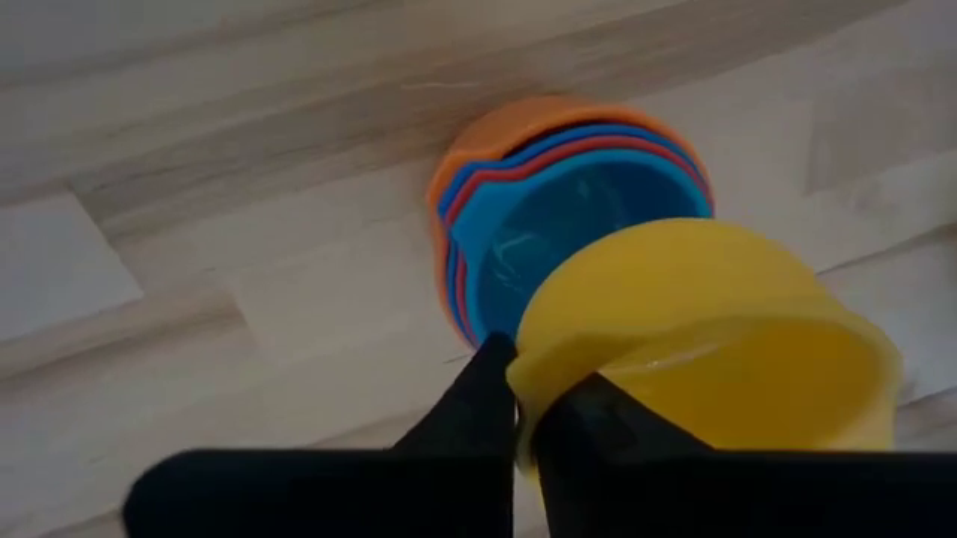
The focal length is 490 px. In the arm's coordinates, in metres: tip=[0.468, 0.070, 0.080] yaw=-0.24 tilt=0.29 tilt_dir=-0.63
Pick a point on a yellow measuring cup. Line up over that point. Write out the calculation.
Yellow measuring cup: at (682, 308)
Spot straight below the gripper: (497, 309)
Error right in the picture: about 0.020 m
Error up in the picture: about 0.021 m
Picture right, in the arm's axes = (cos(yaw), sin(yaw)) = (cos(-0.24), sin(-0.24)) = (0.971, -0.238)
Picture up, in the arm's axes = (-sin(yaw), cos(yaw)) = (0.238, 0.971)
Move = error right * picture right + error up * picture up = 0.020 * (0.971, -0.238) + 0.021 * (0.238, 0.971) = (0.024, 0.016) m
Target = tip + move = (0.468, 0.070) + (0.024, 0.016) = (0.492, 0.086) m
Length of the move = sqrt(0.024^2 + 0.016^2) = 0.029 m
Already lined up (within 0.02 m)? 0.029 >= 0.02, so no
